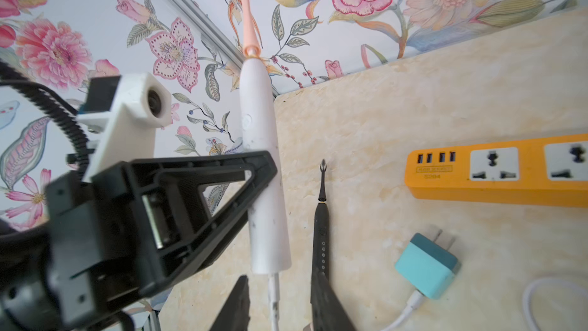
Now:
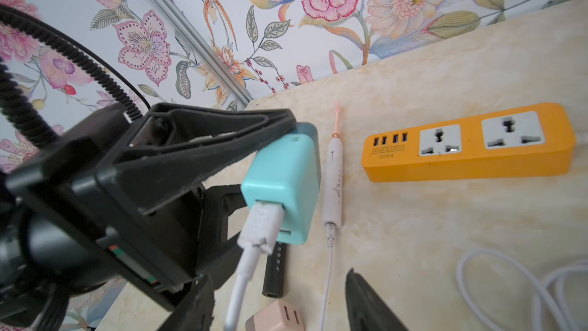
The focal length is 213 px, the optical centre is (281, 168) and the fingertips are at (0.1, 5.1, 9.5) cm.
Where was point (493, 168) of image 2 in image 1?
[555, 198]
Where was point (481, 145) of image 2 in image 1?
[543, 174]
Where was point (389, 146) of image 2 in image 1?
[436, 166]
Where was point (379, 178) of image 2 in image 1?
[424, 196]
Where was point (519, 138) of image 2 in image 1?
out of view
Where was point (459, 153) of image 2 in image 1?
[516, 181]
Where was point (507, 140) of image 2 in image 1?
[574, 172]
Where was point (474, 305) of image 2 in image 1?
out of view
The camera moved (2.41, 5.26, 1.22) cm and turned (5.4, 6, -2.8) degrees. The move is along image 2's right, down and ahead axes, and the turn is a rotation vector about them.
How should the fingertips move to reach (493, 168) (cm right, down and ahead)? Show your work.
In image 1: (555, 198)
Lens distortion: small
With the camera's turn undone = (555, 198) rotated by (-5.4, -6, 2.8) degrees = (505, 226)
Shift in y = 226 − 168 = 58 px
Pixels from centre = 226 − 168 = 58 px
Depth = (focal length × move down − pixels from centre × move ahead) ÷ shift = (213 × 5.26 − 58 × 1.22) ÷ 58 = (1120.38 − 70.76) ÷ 58 = 1049.62 ÷ 58 = 18.1 cm
Right of the camera = (x − centre x) × depth ÷ focal length = (493 − 281) × 18.1 ÷ 213 = 18.0 cm
Down from the camera = (y − centre y) × depth ÷ focal length = (168 − 168) × 18.1 ÷ 213 = 0.0 cm
Offset = (right, down, depth) − fingertips = (18.0, 0.0, 18.1) − (0.1, 5.1, 9.5) = (17.9, -5.1, 8.6) cm
Is that point where the fingertips would close? no
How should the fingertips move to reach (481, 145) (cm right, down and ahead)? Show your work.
In image 1: (543, 174)
Lens distortion: small
With the camera's turn undone = (543, 174) rotated by (-5.4, -6, 2.8) degrees = (494, 203)
Shift in y = 203 − 145 = 58 px
Pixels from centre = 203 − 168 = 35 px
Depth = (focal length × move down − pixels from centre × move ahead) ÷ shift = (213 × 5.26 − 35 × 1.22) ÷ 58 = (1120.38 − 42.7) ÷ 58 = 1077.68 ÷ 58 = 18.6 cm
Right of the camera ≈ 17.5 cm
Down from the camera ≈ -1.8 cm
Offset = (right, down, depth) − fingertips = (17.5, -1.8, 18.6) − (0.1, 5.1, 9.5) = (17.4, -6.9, 9.1) cm
Is that point where the fingertips would close? no
